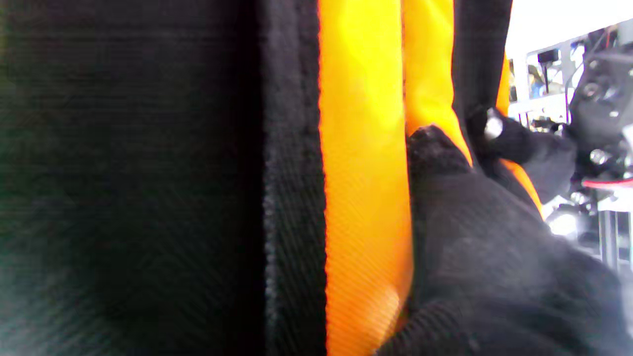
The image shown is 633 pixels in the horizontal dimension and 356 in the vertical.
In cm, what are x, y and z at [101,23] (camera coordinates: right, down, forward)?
(-5.2, -3.9, 6.6)

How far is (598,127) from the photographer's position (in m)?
0.191

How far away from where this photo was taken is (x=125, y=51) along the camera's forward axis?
0.220 ft

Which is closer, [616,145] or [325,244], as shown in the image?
[325,244]

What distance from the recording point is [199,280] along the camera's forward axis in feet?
0.236

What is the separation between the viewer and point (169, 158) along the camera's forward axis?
7.0cm

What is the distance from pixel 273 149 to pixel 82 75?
0.165 feet

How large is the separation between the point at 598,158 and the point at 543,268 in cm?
19.8

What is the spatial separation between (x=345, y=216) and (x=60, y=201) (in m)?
0.072

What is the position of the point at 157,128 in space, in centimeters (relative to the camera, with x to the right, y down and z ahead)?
(-4.0, -1.4, 7.0)

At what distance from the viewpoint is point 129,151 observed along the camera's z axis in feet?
0.224

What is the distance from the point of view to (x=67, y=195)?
0.067 meters

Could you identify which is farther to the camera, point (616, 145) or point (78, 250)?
point (616, 145)

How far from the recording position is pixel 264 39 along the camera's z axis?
0.069 metres

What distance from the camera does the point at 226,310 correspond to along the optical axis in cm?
7.3

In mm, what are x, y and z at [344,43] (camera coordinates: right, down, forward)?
(9, -37, 72)

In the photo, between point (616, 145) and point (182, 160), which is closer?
point (182, 160)

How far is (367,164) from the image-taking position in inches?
2.97

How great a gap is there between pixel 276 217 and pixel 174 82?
0.144 feet

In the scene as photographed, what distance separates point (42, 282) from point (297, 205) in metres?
0.066
